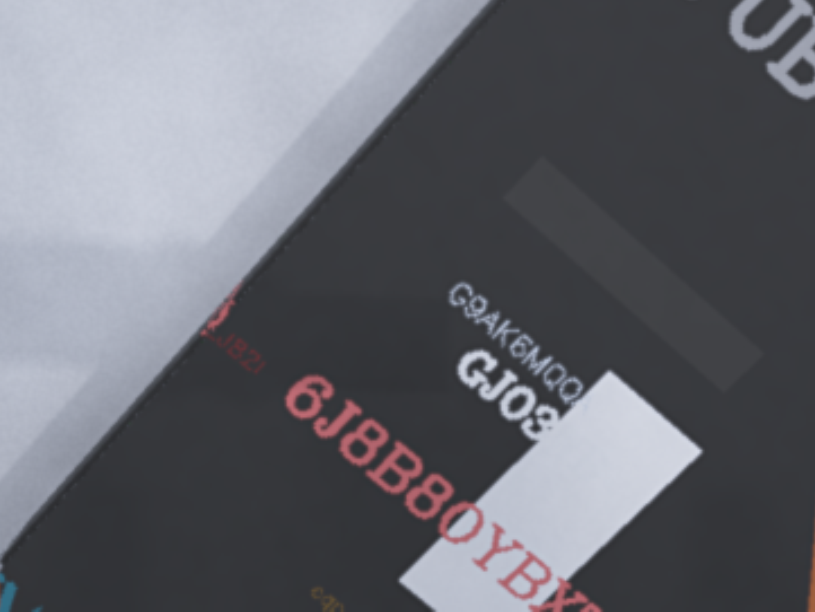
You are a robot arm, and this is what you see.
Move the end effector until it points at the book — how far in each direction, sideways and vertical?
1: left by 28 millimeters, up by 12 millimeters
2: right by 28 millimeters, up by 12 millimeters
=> 2
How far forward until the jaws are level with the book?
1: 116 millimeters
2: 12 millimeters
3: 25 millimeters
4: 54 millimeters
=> 4
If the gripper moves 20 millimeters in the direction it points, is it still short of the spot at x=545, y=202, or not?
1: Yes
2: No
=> 1
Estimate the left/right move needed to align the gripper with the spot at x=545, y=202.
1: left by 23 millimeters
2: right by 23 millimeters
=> 2
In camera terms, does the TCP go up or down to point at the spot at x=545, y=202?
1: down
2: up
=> 2
